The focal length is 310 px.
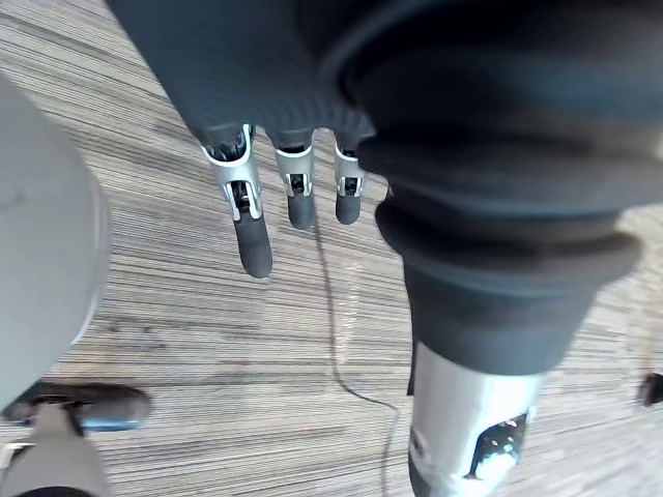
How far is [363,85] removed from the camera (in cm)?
6.6

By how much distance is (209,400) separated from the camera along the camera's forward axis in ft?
1.78

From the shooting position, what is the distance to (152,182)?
0.48m

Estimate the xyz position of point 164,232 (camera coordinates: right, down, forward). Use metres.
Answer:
(-0.278, -0.043, 0.493)

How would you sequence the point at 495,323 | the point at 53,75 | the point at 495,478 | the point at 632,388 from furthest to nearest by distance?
the point at 632,388
the point at 53,75
the point at 495,478
the point at 495,323

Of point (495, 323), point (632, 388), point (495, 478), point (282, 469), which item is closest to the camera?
point (495, 323)

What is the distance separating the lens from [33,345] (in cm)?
13.4

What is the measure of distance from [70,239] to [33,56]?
1.591 feet

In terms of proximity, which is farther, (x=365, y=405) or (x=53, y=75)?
(x=365, y=405)

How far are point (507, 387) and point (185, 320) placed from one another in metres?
0.54

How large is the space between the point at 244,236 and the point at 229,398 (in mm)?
503

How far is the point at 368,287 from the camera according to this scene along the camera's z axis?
27.10 inches

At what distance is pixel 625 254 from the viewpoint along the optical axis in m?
0.06

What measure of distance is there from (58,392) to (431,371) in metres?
0.58

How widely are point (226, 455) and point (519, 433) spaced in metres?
0.62

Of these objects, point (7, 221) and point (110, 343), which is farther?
point (110, 343)

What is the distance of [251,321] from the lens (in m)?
0.57

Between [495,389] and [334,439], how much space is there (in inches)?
27.71

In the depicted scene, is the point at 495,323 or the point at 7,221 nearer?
the point at 495,323

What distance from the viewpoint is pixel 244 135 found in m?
0.11

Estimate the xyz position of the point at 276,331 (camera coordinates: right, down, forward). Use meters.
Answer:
(-0.123, 0.136, 0.594)

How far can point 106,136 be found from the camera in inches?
17.85

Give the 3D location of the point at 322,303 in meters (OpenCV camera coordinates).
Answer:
(-0.037, 0.090, 0.638)
